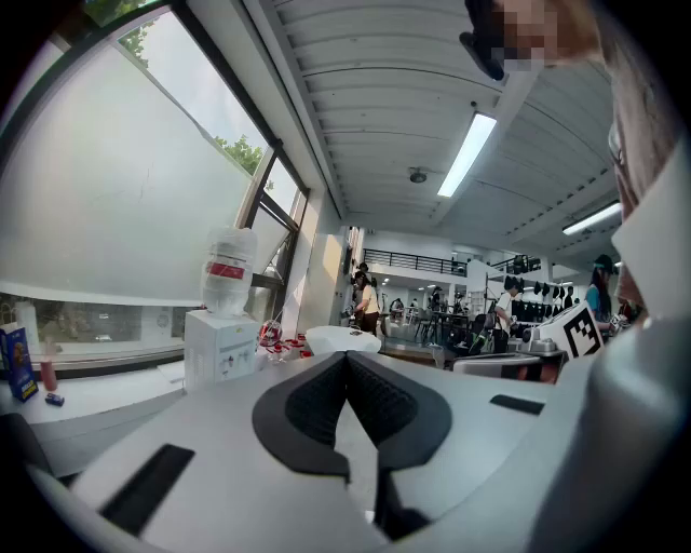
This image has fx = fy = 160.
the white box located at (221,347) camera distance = 61.0 cm
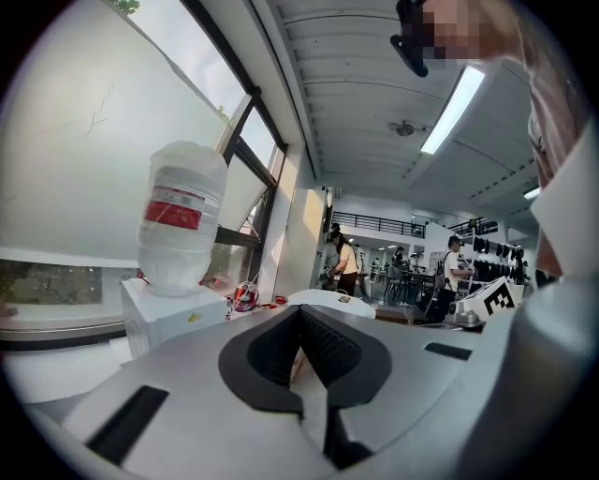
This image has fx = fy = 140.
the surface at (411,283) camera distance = 296.3 cm
